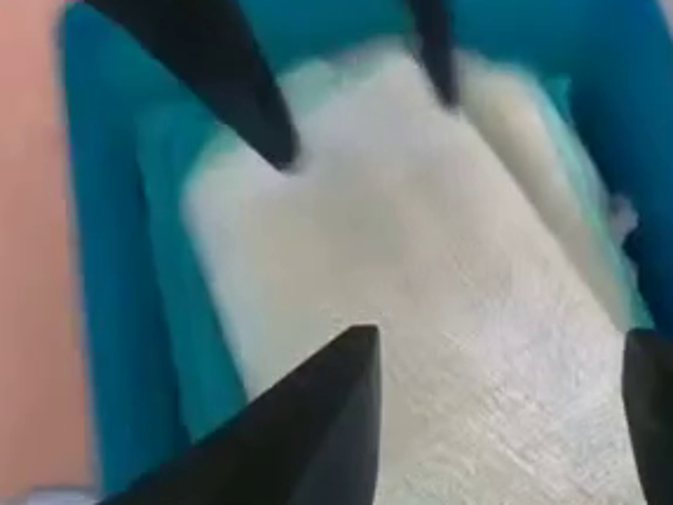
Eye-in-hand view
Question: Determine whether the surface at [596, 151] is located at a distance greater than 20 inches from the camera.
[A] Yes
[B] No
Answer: B

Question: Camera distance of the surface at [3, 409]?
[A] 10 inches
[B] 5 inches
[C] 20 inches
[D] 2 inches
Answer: A

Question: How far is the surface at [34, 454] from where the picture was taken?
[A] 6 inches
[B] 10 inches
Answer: B

